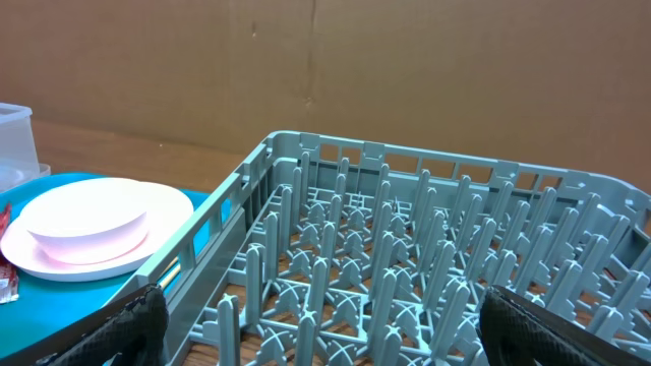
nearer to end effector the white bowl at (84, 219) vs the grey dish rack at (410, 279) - the grey dish rack
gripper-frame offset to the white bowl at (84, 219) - left by 23.8 cm, down by 9.8 cm, forward by 20.7 cm
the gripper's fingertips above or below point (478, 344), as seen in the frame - above
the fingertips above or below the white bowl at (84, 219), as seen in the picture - below
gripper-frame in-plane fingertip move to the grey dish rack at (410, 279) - right by 8.8 cm, down by 15.9 cm
